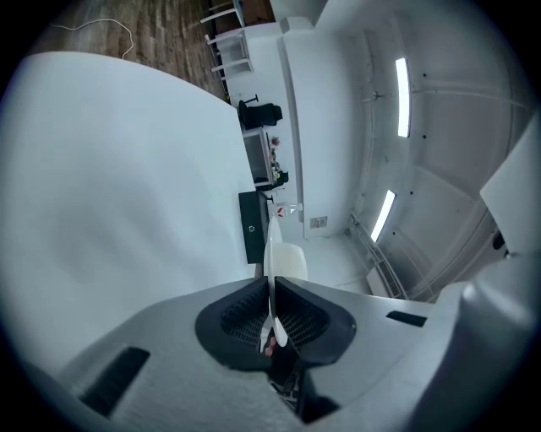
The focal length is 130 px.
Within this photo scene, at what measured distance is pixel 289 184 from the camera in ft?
10.585

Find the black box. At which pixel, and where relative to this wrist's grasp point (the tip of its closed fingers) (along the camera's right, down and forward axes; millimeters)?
(250, 227), offset (-69, -13, 283)

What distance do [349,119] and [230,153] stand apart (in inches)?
124.71

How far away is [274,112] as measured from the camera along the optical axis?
7.166ft

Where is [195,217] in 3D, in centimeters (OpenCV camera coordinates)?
(-12.0, 0.5, 18.9)

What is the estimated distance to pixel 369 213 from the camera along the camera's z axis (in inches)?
114.34

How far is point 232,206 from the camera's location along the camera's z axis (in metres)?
0.352

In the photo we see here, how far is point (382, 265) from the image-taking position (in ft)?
6.891

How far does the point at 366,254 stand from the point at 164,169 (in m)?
4.314

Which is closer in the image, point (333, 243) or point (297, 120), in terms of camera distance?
point (297, 120)

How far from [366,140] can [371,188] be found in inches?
45.65

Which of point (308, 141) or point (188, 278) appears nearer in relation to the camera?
point (188, 278)

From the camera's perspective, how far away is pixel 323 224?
387.6 cm

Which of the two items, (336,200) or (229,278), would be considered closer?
(229,278)

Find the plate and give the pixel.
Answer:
(273, 253)

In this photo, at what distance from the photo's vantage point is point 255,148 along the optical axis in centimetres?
272.3

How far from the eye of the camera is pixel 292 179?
314.8 cm

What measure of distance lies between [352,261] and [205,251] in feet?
13.493

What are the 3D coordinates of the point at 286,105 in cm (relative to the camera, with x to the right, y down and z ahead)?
(33.3, -229.0, 219.5)
